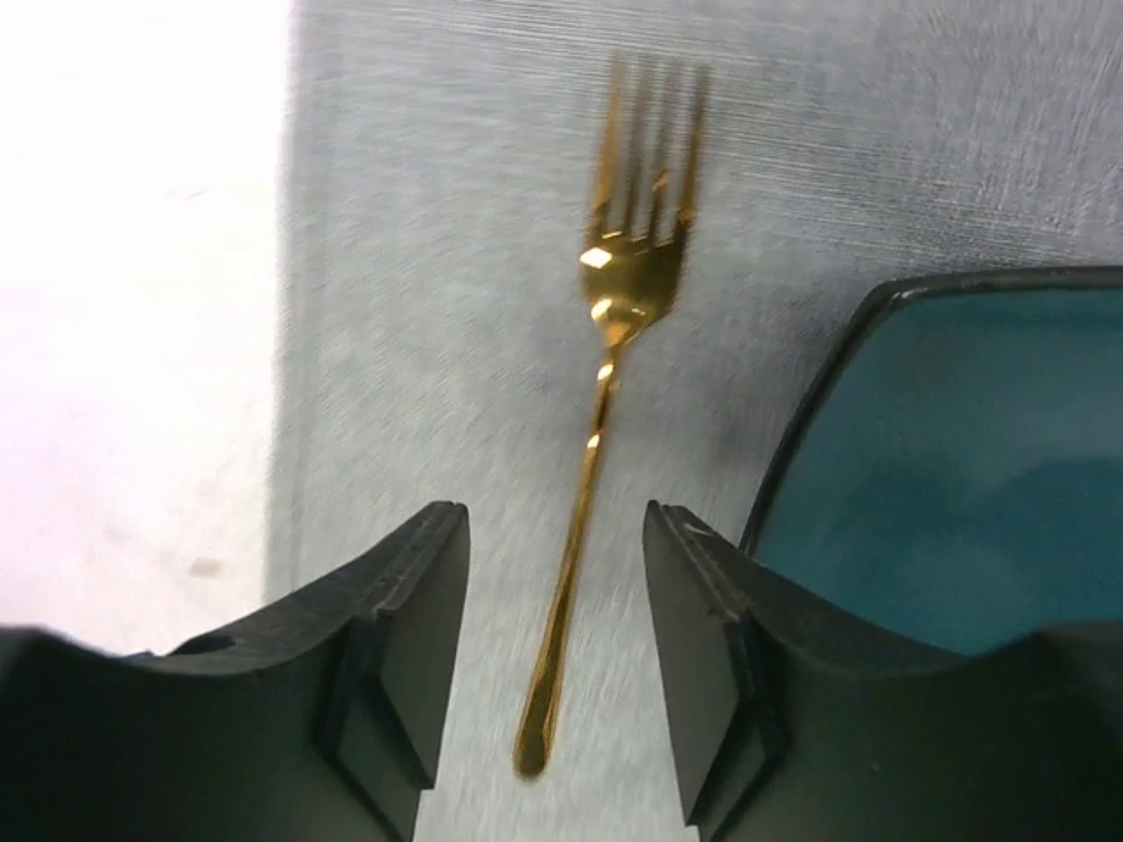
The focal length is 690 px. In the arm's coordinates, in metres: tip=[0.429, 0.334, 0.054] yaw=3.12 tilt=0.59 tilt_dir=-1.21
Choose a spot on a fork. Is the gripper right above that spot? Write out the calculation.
Fork: pixel (613, 351)
Spot straight below the gripper: (578, 447)
Gap right in the image ~ 0.008 m
Gap up in the image ~ 0.026 m
Image right, in the arm's axes = (cos(yaw), sin(yaw)) = (cos(3.12), sin(3.12)) = (-1.000, 0.022)
Image up, in the arm's axes = (-sin(yaw), cos(yaw)) = (-0.022, -1.000)
Move = gap right * image right + gap up * image up = 0.008 * (-1.000, 0.022) + 0.026 * (-0.022, -1.000) = (-0.009, -0.026) m
Target = tip + move = (0.429, 0.334) + (-0.009, -0.026) = (0.420, 0.308) m
Length of the move = sqrt((-0.009)**2 + (-0.026)**2) = 0.028 m
Lined up (within 0.02 m)? 0.028 >= 0.02, so no
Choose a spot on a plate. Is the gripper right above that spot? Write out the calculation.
Plate: pixel (948, 476)
Spot straight below the gripper: (578, 447)
Gap right in the image ~ 0.087 m
Gap up in the image ~ 0.005 m (measured in the arm's xy plane; from this camera angle, the point appears below the landing spot)
Image right, in the arm's axes = (cos(yaw), sin(yaw)) = (cos(3.12), sin(3.12)) = (-1.000, 0.022)
Image up, in the arm's axes = (-sin(yaw), cos(yaw)) = (-0.022, -1.000)
Move = gap right * image right + gap up * image up = 0.087 * (-1.000, 0.022) + 0.005 * (-0.022, -1.000) = (-0.087, -0.003) m
Target = tip + move = (0.429, 0.334) + (-0.087, -0.003) = (0.342, 0.331) m
Length of the move = sqrt((-0.087)**2 + (-0.003)**2) = 0.087 m
Lined up (within 0.02 m)? 0.087 >= 0.02, so no
